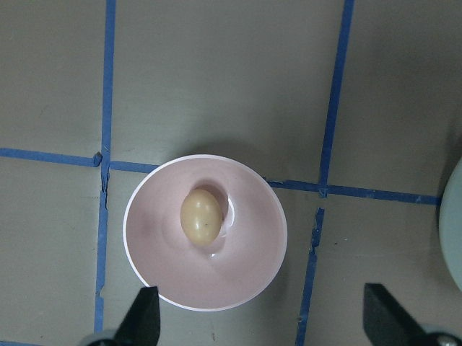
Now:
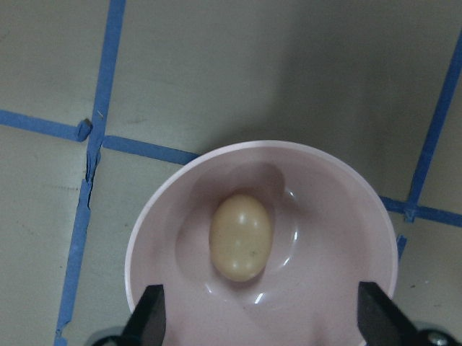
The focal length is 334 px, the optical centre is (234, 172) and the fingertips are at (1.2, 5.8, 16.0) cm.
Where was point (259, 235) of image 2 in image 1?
[209, 213]
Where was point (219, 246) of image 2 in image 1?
[185, 223]
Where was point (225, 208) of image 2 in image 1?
[188, 199]
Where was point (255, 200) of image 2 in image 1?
[207, 192]
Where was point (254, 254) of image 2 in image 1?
[206, 225]
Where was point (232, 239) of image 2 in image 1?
[192, 218]
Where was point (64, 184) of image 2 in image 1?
[90, 195]
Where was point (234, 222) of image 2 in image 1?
[193, 207]
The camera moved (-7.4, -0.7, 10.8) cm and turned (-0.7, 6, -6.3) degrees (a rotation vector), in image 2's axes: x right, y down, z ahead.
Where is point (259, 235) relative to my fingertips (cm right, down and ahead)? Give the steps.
In image 1: (209, 213)
Lens distortion: small
With the camera's turn undone = (209, 213) rotated by (0.7, -6, 6.3) degrees = (169, 204)
Shift in x = 169 - 259 = -90 px
Pixels from centre = 169 - 234 = -65 px
Depth = (focal length · move right - pixels from centre · move ahead) / shift = (334 · (-7.4) - (-65) · 10.8) / (-90) = (-2471.6 - (-702)) / (-90) = -1769.6 / (-90) = 19.7 cm
Right of the camera = (x - centre x) · depth / focal length = (259 - 234) · 19.7 / 334 = 1.5 cm
Down from the camera = (y - centre y) · depth / focal length = (235 - 172) · 19.7 / 334 = 3.7 cm
From the fingertips = (right, down, depth) - fingertips = (1.5, 3.7, 19.7) - (1.2, 5.8, 16.0) = (0.3, -2.1, 3.7) cm
Would the fingertips close on that exact spot? no
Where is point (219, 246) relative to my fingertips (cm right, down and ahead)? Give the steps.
In image 1: (185, 223)
Lens distortion: small
With the camera's turn undone = (185, 223) rotated by (0.7, -6, 6.3) degrees = (144, 212)
Shift in x = 144 - 219 = -75 px
Pixels from centre = 144 - 234 = -90 px
Depth = (focal length · move right - pixels from centre · move ahead) / shift = (334 · (-7.4) - (-90) · 10.8) / (-75) = (-2471.6 - (-972)) / (-75) = -1499.6 / (-75) = 20.0 cm
Right of the camera = (x - centre x) · depth / focal length = (219 - 234) · 20.0 / 334 = -0.9 cm
Down from the camera = (y - centre y) · depth / focal length = (246 - 172) · 20.0 / 334 = 4.4 cm
From the fingertips = (right, down, depth) - fingertips = (-0.9, 4.4, 20.0) - (1.2, 5.8, 16.0) = (-2.1, -1.4, 4.0) cm
Would the fingertips close on that exact spot? no
